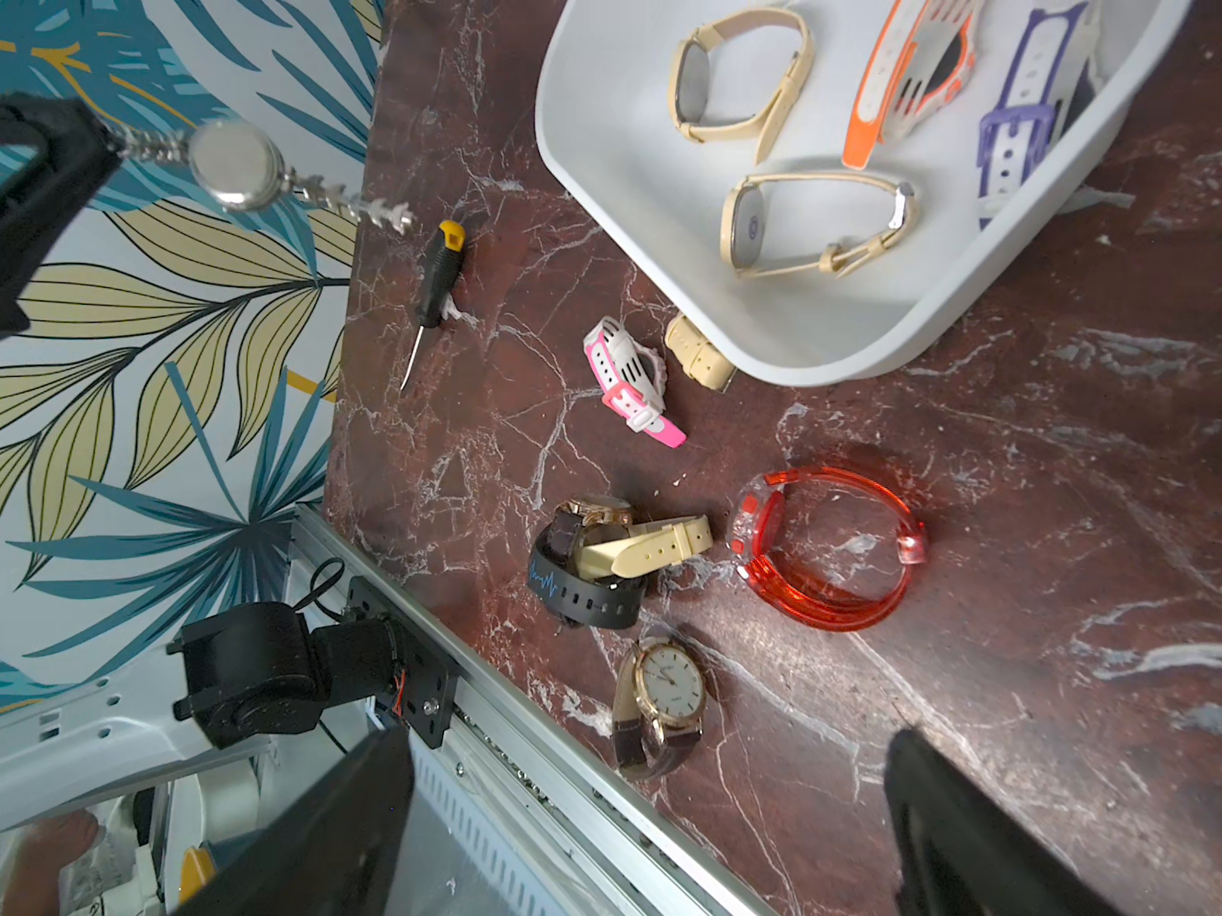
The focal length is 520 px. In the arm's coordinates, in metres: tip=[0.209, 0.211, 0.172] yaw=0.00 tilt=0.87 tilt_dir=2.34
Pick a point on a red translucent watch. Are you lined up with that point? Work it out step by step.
Red translucent watch: pixel (793, 589)
Spot straight below the gripper: (887, 625)
Error right in the picture ≈ -0.038 m
Error up in the picture ≈ 0.011 m
Picture right, in the arm's axes = (cos(yaw), sin(yaw)) = (cos(0.00), sin(0.00)) = (1.000, 0.000)
Picture up, in the arm's axes = (-sin(yaw), cos(yaw)) = (0.000, 1.000)
Move = error right * picture right + error up * picture up = -0.038 * (1.000, 0.000) + 0.011 * (0.000, 1.000) = (-0.038, 0.011) m
Goal = tip + move = (0.209, 0.211) + (-0.038, 0.011) = (0.171, 0.222) m
Distance to move = sqrt((-0.038)^2 + 0.011^2) = 0.040 m
Lined up (within 0.02 m)? 0.040 >= 0.02, so no
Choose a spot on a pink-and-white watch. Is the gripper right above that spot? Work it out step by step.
Pink-and-white watch: pixel (632, 389)
Spot straight below the gripper: (887, 625)
Error right in the picture ≈ -0.110 m
Error up in the picture ≈ 0.103 m
Picture right, in the arm's axes = (cos(yaw), sin(yaw)) = (cos(0.00), sin(0.00)) = (1.000, 0.000)
Picture up, in the arm's axes = (-sin(yaw), cos(yaw)) = (0.000, 1.000)
Move = error right * picture right + error up * picture up = -0.110 * (1.000, 0.000) + 0.103 * (0.000, 1.000) = (-0.110, 0.103) m
Goal = tip + move = (0.209, 0.211) + (-0.110, 0.103) = (0.099, 0.314) m
Distance to move = sqrt((-0.110)^2 + 0.103^2) = 0.151 m
Lined up (within 0.02 m)? 0.151 >= 0.02, so no
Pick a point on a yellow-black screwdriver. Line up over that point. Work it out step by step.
Yellow-black screwdriver: pixel (446, 247)
Spot straight below the gripper: (887, 625)
Error right in the picture ≈ -0.316 m
Error up in the picture ≈ 0.246 m
Picture right, in the arm's axes = (cos(yaw), sin(yaw)) = (cos(0.00), sin(0.00)) = (1.000, 0.000)
Picture up, in the arm's axes = (-sin(yaw), cos(yaw)) = (0.000, 1.000)
Move = error right * picture right + error up * picture up = -0.316 * (1.000, 0.000) + 0.246 * (0.000, 1.000) = (-0.316, 0.246) m
Goal = tip + move = (0.209, 0.211) + (-0.316, 0.246) = (-0.107, 0.457) m
Distance to move = sqrt((-0.316)^2 + 0.246^2) = 0.400 m
Already lined up (within 0.02 m)? 0.400 >= 0.02, so no
